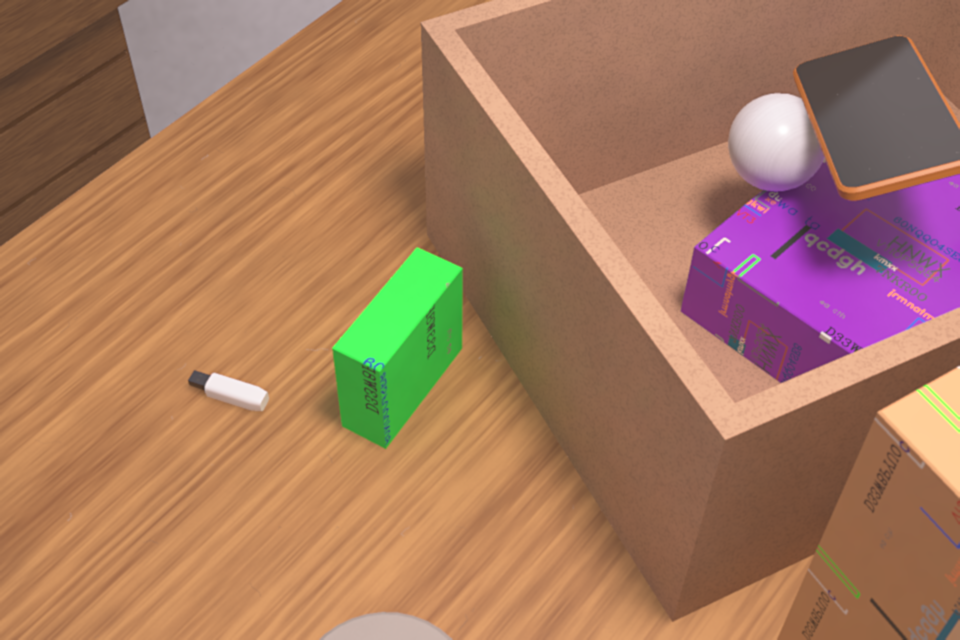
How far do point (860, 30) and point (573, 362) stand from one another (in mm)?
358

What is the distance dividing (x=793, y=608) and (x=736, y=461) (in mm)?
67

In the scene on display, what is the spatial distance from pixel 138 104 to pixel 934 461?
150.5 cm

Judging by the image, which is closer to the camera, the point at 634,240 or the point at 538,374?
the point at 538,374

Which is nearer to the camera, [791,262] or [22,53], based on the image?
[791,262]

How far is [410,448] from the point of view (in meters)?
0.729

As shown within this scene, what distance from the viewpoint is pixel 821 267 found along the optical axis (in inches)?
28.85

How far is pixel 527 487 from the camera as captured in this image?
0.714 meters

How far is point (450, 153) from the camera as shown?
0.730 metres

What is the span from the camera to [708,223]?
83.6 centimetres

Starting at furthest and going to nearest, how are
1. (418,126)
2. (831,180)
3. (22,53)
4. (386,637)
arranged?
(22,53)
(418,126)
(831,180)
(386,637)

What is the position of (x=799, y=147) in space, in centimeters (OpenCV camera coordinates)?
(18.1, -9.8, 73.0)

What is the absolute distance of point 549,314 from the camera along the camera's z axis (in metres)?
0.673

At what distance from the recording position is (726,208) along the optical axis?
84.5 cm

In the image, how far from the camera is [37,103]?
5.241 feet

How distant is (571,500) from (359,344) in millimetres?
146

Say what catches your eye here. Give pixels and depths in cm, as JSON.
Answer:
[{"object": "ball", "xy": [774, 143], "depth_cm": 73.0}, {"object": "box", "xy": [399, 347], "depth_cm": 68.0}]

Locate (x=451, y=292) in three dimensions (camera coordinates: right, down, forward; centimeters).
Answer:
(-1.6, -1.5, 71.5)
